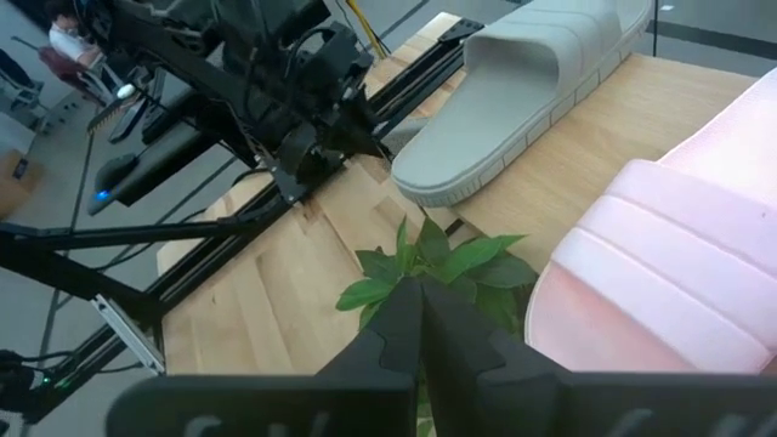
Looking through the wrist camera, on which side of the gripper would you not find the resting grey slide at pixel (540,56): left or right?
left

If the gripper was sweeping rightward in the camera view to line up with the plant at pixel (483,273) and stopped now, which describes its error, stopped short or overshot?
stopped short

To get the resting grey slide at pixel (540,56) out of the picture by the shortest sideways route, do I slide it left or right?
right

